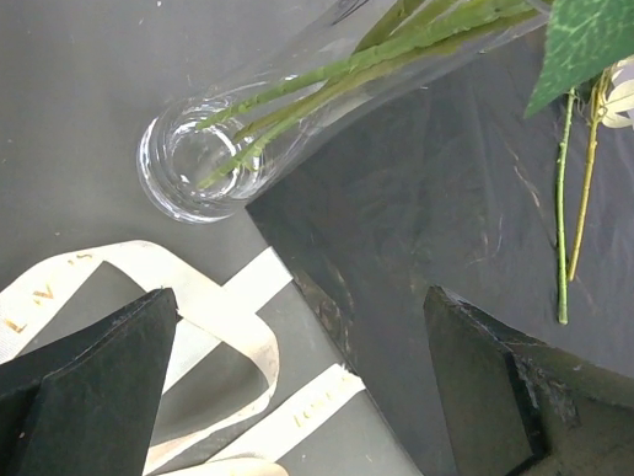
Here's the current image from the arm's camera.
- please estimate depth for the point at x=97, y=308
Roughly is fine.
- About 9 in.
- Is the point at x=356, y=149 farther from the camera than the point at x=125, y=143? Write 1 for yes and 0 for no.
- 1
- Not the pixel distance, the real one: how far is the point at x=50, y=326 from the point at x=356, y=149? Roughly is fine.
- About 9 in.
